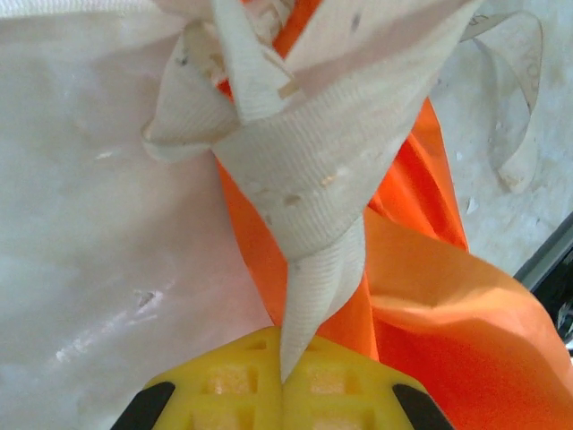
the point at (65, 70)-to-point at (469, 81) depth gap (metres) ... 0.110
depth at the point at (174, 282) (metres) ... 0.132
d(the point at (146, 113), the point at (65, 70)) (metres) ... 0.024
the point at (54, 228) depth from viewpoint (metres) ... 0.106
which farther the point at (146, 113) or the point at (509, 220) ... point at (509, 220)
the point at (245, 370) camera depth (metres) ... 0.071
